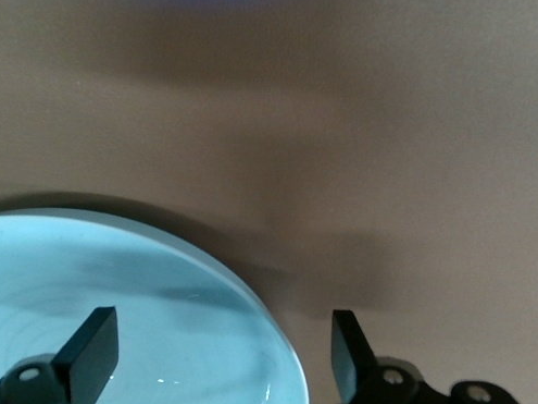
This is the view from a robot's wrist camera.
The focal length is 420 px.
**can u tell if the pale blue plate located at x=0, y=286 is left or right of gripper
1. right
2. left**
2. left

